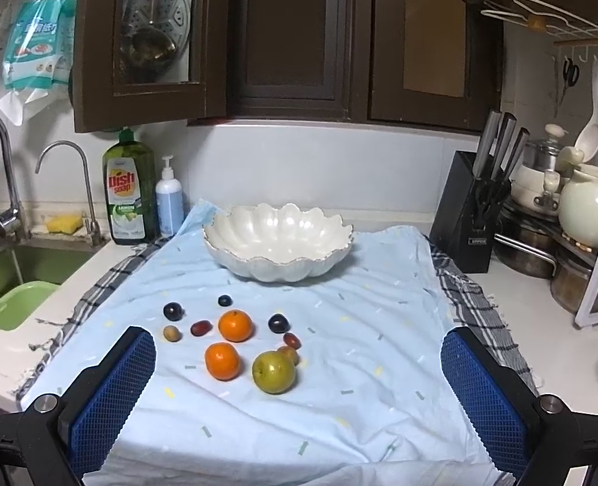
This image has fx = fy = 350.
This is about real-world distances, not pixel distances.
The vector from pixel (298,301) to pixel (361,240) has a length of 28 cm.
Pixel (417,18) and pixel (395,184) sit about 42 cm from each other.
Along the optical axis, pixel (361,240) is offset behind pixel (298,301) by 22 cm.
